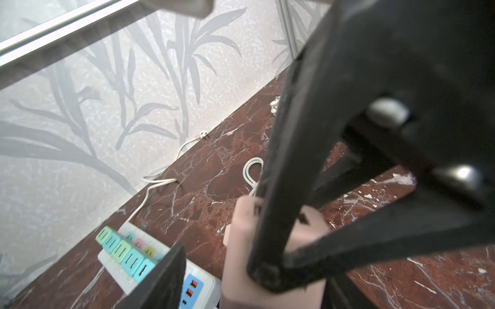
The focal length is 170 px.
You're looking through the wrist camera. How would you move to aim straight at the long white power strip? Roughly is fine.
left 5 centimetres; down 16 centimetres

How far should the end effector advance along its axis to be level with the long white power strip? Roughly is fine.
6 centimetres

